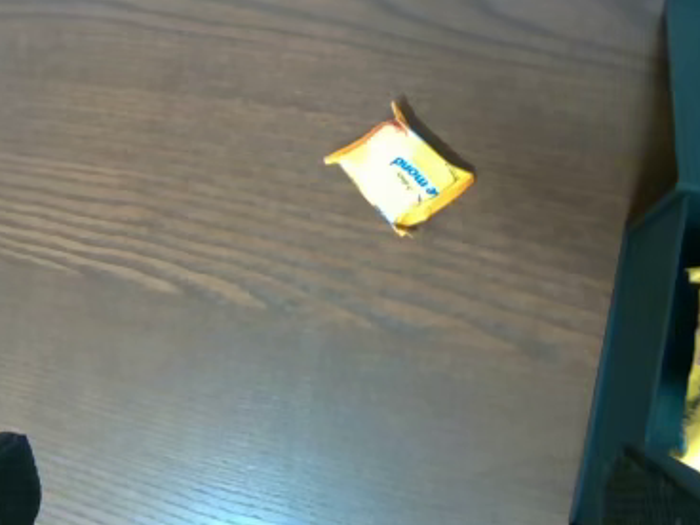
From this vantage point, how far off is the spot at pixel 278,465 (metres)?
Approx. 0.383 metres.
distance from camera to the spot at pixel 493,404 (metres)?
Approx. 0.378 metres.
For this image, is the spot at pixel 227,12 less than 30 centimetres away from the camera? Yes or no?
No.
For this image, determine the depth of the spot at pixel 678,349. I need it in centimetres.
Approx. 33.5 centimetres.
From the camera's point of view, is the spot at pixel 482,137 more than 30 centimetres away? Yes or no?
Yes.
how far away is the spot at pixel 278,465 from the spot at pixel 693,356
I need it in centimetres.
Approx. 24.2 centimetres.
